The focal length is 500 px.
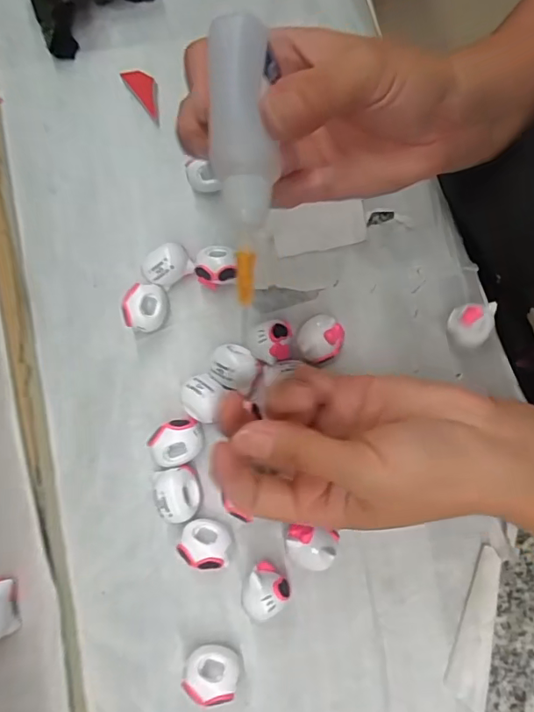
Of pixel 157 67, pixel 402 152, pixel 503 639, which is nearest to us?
pixel 402 152

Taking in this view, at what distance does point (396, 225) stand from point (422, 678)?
0.227m

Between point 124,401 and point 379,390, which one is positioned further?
point 124,401

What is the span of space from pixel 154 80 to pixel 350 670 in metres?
0.340

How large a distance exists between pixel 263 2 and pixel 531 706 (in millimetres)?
424

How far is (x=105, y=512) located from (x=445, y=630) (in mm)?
176

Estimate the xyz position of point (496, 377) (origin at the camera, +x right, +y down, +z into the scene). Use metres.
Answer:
(0.123, 0.011, 0.254)

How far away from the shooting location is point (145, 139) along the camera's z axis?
306mm

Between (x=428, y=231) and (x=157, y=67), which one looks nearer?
(x=428, y=231)

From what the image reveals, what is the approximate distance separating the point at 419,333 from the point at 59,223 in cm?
21.4

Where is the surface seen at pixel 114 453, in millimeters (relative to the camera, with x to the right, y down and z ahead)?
(-75, 48, 272)

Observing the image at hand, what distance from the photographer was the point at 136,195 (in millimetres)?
302

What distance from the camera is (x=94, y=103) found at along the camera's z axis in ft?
1.031

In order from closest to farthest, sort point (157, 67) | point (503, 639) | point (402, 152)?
point (402, 152), point (503, 639), point (157, 67)

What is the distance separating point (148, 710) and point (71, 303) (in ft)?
0.666

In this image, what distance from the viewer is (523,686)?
233 millimetres

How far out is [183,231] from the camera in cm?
28.9

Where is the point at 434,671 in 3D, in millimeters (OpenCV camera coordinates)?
(80, 146, 237)

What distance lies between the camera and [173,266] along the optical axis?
0.268m

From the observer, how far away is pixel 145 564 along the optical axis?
0.266 metres

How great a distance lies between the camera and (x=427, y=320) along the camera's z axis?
26.4 centimetres

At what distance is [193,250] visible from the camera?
0.284 metres
